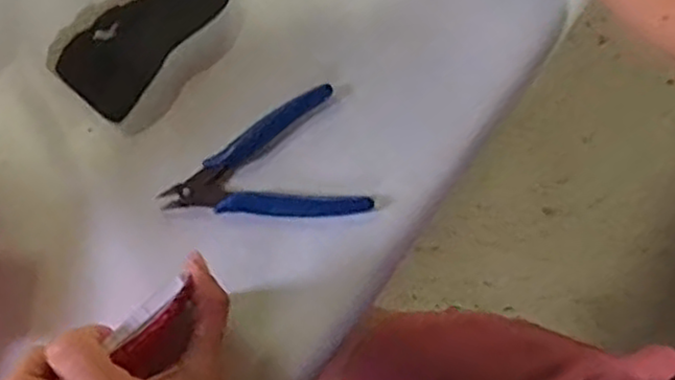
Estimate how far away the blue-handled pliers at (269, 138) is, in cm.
44.7
